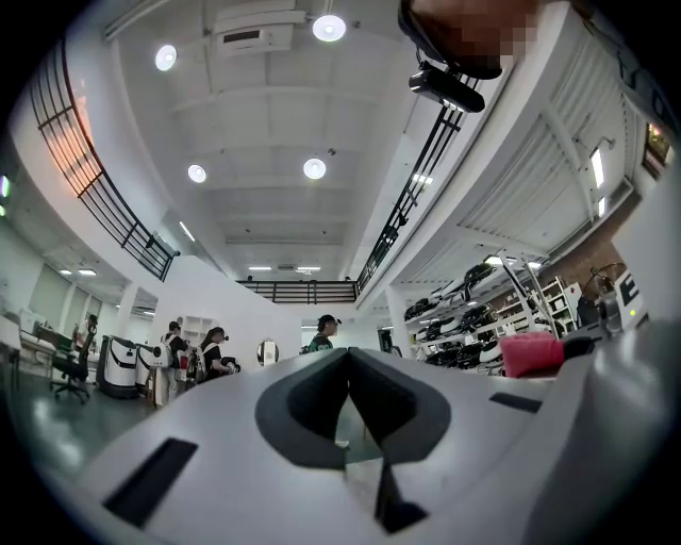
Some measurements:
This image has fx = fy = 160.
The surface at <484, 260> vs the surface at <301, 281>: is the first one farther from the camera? no
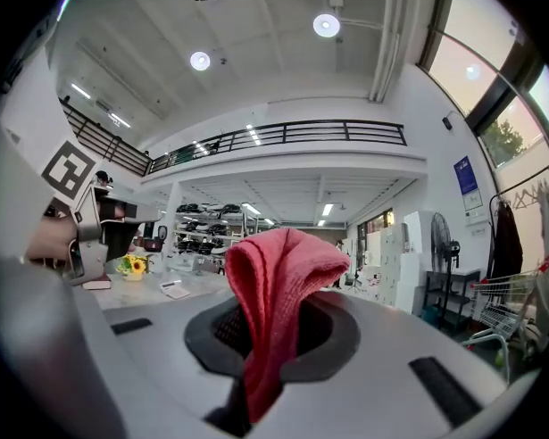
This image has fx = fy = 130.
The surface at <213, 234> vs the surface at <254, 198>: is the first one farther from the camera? no
